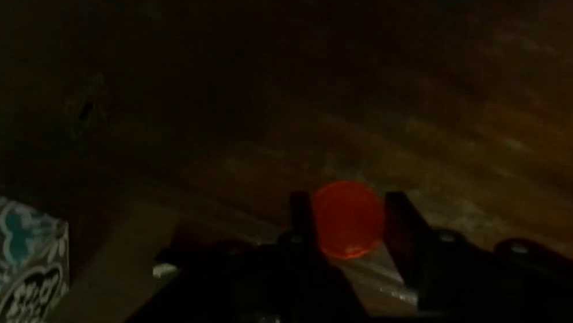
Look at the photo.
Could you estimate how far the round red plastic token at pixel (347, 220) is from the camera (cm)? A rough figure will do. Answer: Its depth is about 17 cm.
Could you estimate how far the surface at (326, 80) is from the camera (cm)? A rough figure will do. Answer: Its depth is about 34 cm.
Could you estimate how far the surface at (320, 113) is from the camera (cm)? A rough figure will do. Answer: Its depth is about 34 cm.
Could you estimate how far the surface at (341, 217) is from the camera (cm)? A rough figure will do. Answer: Its depth is about 17 cm.
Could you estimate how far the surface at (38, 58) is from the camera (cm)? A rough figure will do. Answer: Its depth is about 34 cm.
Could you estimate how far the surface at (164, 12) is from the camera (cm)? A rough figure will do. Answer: Its depth is about 35 cm.
